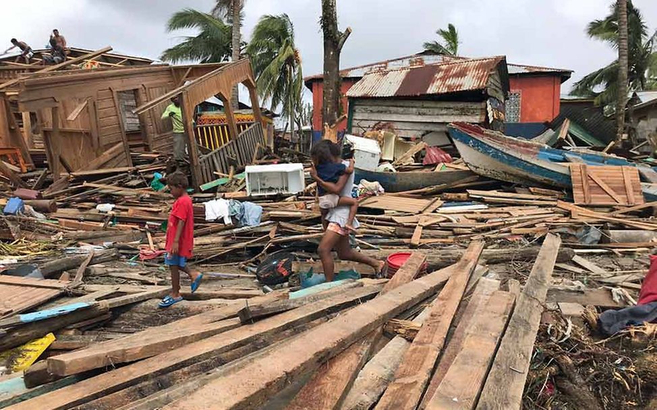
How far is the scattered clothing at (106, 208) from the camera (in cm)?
874.2
